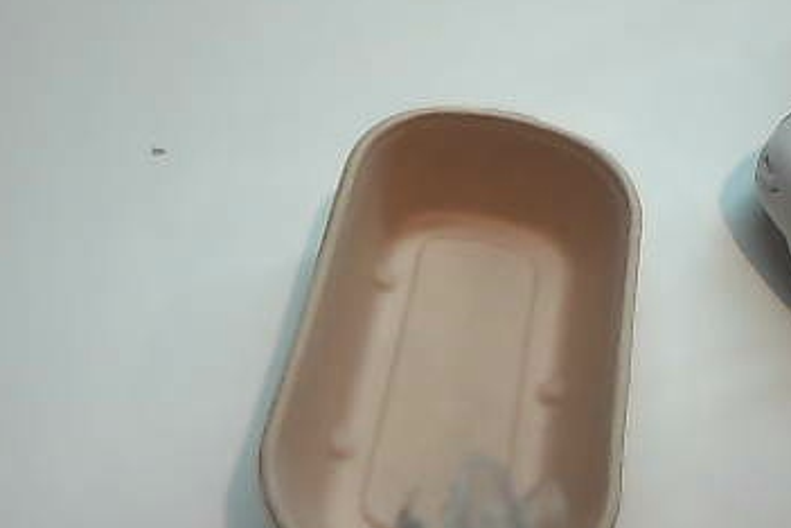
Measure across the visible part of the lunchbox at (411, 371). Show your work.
True size ≈ 11.6 cm
Opposite edges: (280, 359), (628, 392)
Size in the image = √((628 − 280)² + (392 − 359)²) = 350 px
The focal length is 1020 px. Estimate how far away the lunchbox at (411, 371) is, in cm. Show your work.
Depth = focal length × true size ÷ size in the image = 1020 × 11.6 ÷ 350 = 33.8 cm
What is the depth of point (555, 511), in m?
0.34
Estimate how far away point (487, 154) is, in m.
0.41
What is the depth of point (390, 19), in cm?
49.8
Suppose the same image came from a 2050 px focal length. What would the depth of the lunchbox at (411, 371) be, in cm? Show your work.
Depth = focal length × true size ÷ size in the image = 2050 × 11.6 ÷ 350 = 67.9 cm
